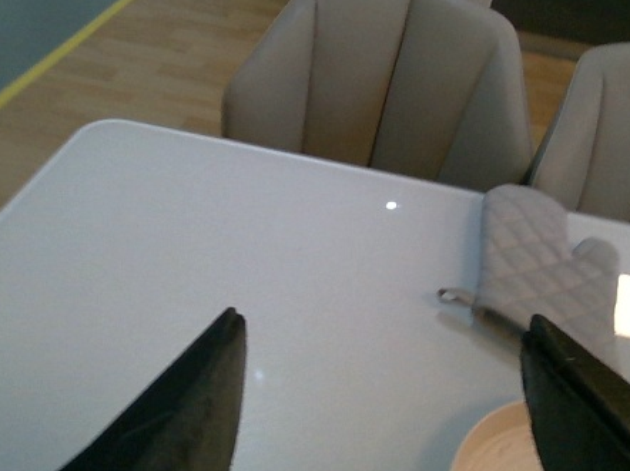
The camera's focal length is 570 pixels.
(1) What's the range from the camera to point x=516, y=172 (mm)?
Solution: 830
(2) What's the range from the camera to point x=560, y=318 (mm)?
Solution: 551
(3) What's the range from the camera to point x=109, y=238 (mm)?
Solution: 605
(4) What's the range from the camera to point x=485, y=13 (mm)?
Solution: 828
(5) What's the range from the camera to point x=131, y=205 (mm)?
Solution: 648
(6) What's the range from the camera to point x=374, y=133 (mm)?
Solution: 951
